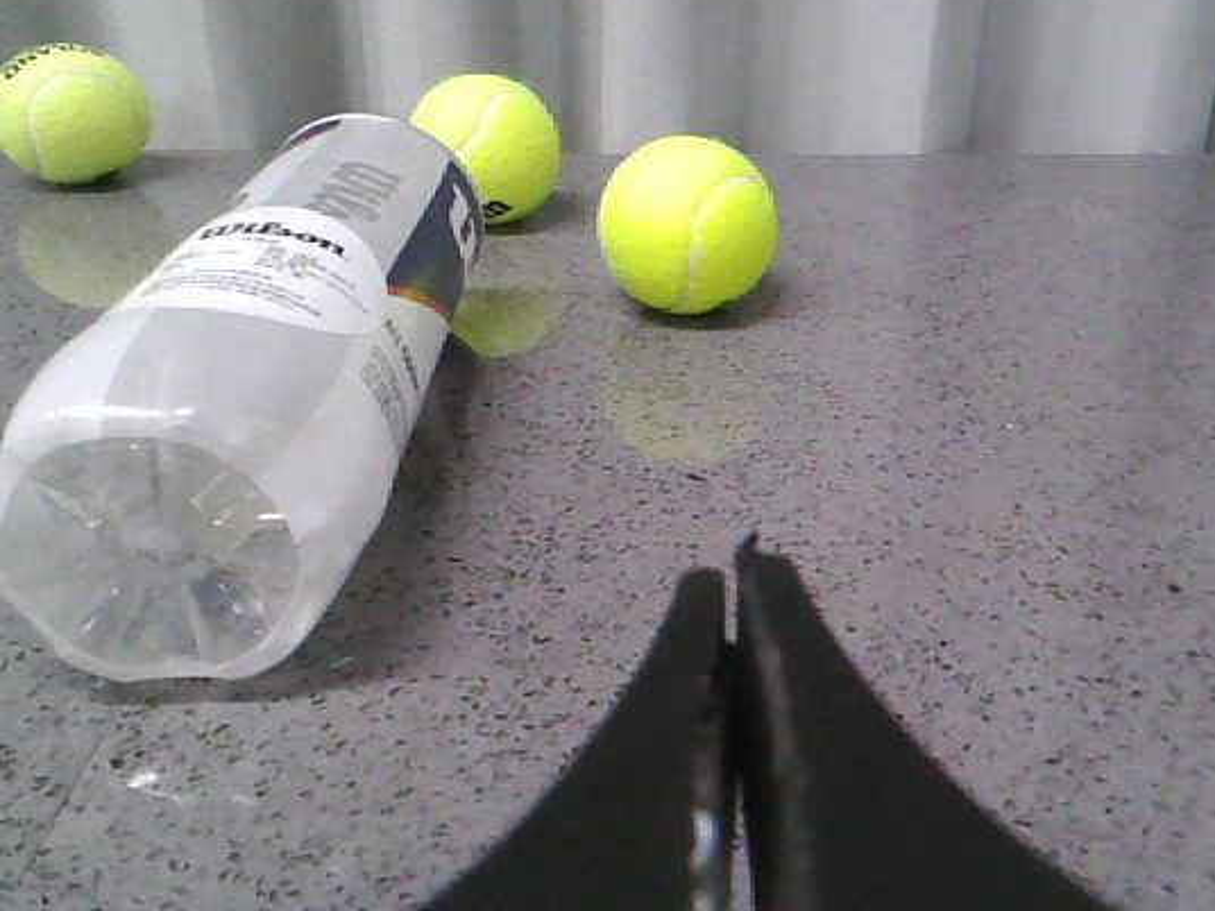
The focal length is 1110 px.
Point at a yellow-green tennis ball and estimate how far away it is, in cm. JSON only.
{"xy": [73, 105], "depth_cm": 52.5}
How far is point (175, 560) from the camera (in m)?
0.220
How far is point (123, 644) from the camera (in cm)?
22.5
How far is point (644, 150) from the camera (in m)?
0.419
